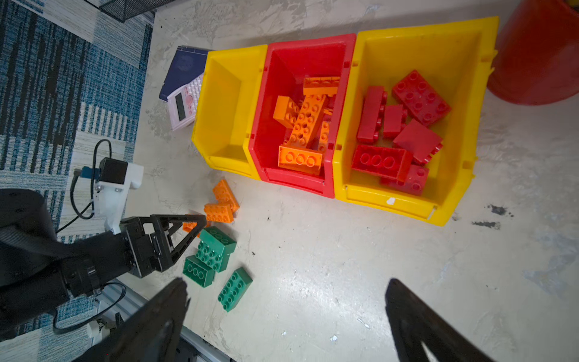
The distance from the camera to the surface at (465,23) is 0.185m.
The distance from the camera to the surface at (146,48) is 0.634m.
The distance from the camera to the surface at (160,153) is 0.510m.
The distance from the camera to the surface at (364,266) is 0.279m.
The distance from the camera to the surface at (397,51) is 0.227m.
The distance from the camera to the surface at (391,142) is 0.266m.
